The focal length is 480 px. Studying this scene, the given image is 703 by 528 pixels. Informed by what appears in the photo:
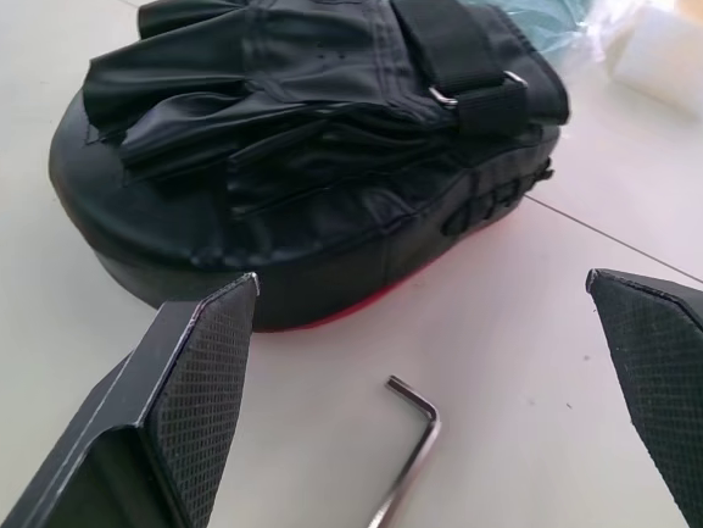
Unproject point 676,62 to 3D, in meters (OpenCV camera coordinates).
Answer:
(0.235, -0.146, 0.343)

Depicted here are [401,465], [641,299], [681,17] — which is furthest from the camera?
[681,17]

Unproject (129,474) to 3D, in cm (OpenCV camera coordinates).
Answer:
(-2.7, 2.6, 5.9)

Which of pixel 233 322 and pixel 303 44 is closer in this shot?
pixel 233 322

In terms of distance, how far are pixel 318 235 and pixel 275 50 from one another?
0.084m

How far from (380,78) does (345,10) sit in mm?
53

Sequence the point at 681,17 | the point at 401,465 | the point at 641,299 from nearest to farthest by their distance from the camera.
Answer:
the point at 641,299 → the point at 401,465 → the point at 681,17

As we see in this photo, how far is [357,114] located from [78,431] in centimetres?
14.4

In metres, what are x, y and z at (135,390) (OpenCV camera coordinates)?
(-0.028, 0.016, 0.062)

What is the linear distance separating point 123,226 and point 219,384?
0.125 meters

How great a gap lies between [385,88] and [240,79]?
0.186 feet

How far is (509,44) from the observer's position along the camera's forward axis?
21.3cm

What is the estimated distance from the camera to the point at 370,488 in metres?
0.168

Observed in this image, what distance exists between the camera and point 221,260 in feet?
0.563

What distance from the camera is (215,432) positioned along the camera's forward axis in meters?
0.075

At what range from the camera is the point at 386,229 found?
18.2cm

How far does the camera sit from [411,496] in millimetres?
168

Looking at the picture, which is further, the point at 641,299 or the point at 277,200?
the point at 277,200

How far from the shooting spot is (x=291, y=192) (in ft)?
0.597

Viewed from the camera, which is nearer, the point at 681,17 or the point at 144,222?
the point at 144,222

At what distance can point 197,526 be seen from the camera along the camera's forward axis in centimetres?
6.8

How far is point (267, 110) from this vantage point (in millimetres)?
174

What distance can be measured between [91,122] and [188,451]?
17.1 cm
